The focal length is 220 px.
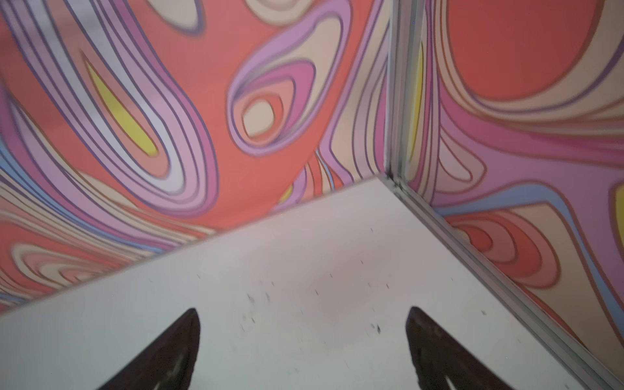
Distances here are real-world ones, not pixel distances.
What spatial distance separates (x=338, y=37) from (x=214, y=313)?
448 mm

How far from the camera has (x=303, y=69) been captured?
367 mm

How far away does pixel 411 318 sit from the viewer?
0.090 metres

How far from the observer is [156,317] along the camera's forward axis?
0.346 m

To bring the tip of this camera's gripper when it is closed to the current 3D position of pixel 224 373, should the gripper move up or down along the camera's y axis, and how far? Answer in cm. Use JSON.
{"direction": "down", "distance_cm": 15.9}

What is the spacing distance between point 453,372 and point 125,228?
1.787 ft

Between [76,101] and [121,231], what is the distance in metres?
0.234

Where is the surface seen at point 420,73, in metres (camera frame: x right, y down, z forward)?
(0.203, -0.189, 0.368)

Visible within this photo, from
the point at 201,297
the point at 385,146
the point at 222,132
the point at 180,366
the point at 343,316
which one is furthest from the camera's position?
the point at 385,146

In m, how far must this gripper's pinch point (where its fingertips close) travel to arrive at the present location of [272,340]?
0.234

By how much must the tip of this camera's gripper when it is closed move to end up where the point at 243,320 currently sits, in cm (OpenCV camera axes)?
(-8.1, 12.0, 21.9)

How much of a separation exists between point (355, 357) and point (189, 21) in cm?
46.1

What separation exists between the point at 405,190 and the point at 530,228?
0.232m

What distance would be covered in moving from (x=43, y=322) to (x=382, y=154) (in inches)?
28.05

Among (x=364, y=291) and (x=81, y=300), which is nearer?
(x=364, y=291)

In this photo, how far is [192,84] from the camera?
34.1cm

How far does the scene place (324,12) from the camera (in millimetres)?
332

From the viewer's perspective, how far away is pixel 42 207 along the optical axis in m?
0.382

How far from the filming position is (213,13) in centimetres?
30.4

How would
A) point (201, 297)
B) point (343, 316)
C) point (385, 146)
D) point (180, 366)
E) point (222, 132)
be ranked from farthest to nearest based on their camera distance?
point (385, 146), point (222, 132), point (201, 297), point (343, 316), point (180, 366)

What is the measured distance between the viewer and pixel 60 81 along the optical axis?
11.96 inches

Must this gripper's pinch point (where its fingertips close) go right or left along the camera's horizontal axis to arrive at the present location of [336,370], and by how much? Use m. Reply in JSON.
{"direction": "right", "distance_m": 0.042}

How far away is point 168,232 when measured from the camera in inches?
18.24

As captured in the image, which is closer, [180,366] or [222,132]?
[180,366]

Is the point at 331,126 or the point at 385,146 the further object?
the point at 385,146

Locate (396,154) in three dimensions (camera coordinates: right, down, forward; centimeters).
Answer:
(20.7, -7.9, 47.0)

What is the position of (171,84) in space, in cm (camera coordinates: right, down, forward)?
(-19.8, -15.6, 33.5)
